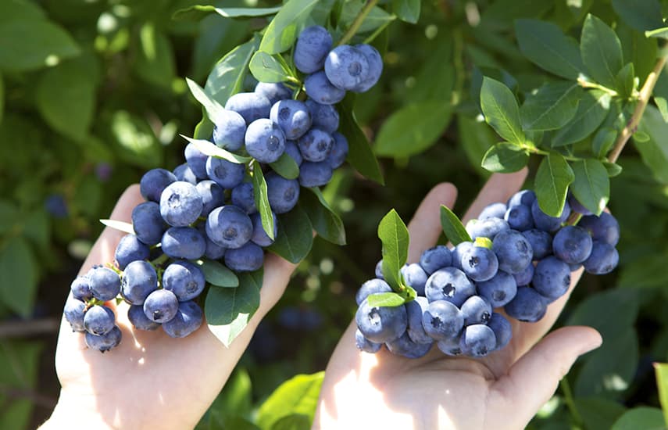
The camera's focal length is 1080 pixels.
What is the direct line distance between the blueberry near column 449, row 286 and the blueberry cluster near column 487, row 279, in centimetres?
The segment joining the blueberry near column 449, row 286 and the blueberry cluster near column 487, row 279 has a length of 1.3 centimeters.
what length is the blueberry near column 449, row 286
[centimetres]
In real life, the blueberry near column 449, row 286 is about 1.7 centimeters long.
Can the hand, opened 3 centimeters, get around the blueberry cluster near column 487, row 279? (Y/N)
N
